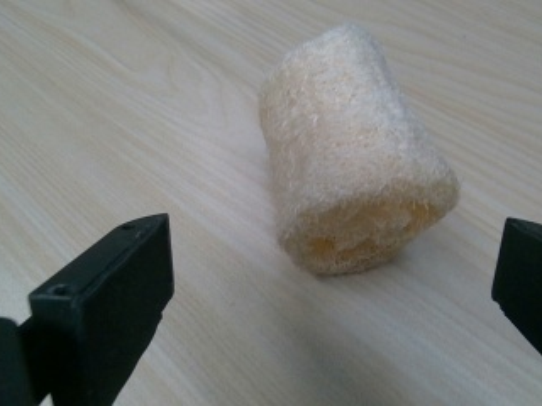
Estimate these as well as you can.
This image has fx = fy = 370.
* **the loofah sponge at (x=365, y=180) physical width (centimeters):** 5.3
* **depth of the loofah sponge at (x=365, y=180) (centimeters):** 10.8
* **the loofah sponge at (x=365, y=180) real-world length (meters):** 0.085
